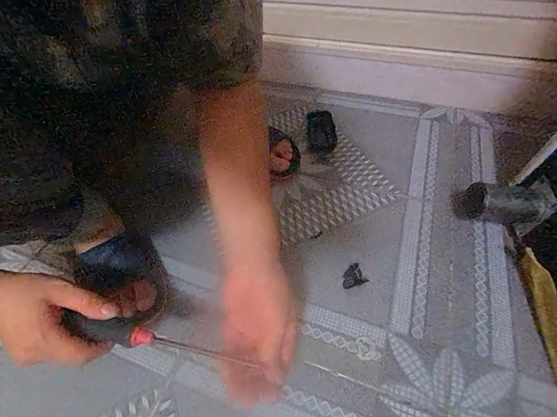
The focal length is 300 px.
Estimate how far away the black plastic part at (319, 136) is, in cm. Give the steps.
Edges: (317, 110), (325, 156)
Actual size ≈ 9.6 cm
Apparent size = √((325 - 317)² + (156 - 110)²) = 47 px
Depth = focal length × actual size / apparent size = 300 × 9.6 / 47 = 61.3 cm
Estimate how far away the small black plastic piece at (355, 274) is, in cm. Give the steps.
Edges: (342, 284), (362, 273)
Actual size ≈ 3.3 cm
Apparent size = √((362 - 342)² + (284 - 273)²) = 23 px
Depth = focal length × actual size / apparent size = 300 × 3.3 / 23 = 43.0 cm
